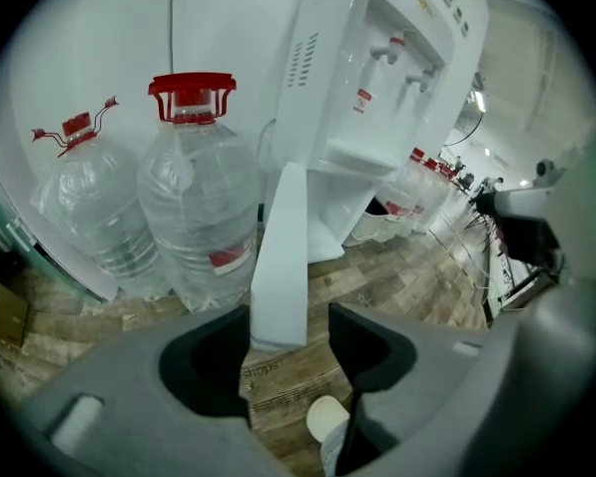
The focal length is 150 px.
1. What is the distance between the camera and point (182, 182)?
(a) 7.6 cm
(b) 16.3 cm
(b)
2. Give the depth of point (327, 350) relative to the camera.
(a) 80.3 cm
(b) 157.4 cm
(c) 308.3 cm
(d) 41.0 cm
(d)
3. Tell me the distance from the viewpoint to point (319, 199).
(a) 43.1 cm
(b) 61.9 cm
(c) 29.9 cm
(b)
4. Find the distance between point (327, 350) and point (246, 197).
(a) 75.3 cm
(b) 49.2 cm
(b)
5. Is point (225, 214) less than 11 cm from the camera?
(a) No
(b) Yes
(a)
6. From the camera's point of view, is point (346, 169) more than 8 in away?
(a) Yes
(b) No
(a)
